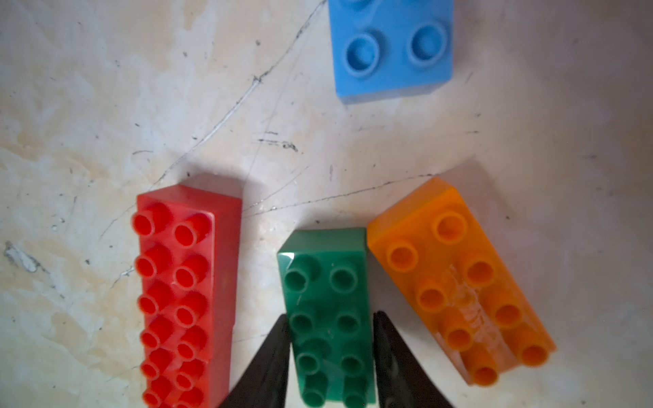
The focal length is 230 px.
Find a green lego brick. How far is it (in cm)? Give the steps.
Pixel: (324, 268)
Endpoints: (287, 322), (370, 316)
Size in the image = sqrt((370 - 287)^2 + (322 - 316)^2) = 83 px
Physical size: about 3.1 cm
Depth = focal length * physical size / size in the image = 230 * 3.1 / 83 = 8.6 cm
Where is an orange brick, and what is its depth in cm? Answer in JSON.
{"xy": [459, 282], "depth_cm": 7.7}
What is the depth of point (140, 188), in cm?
10.9
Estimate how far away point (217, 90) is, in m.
0.093
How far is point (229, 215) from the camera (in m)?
0.094
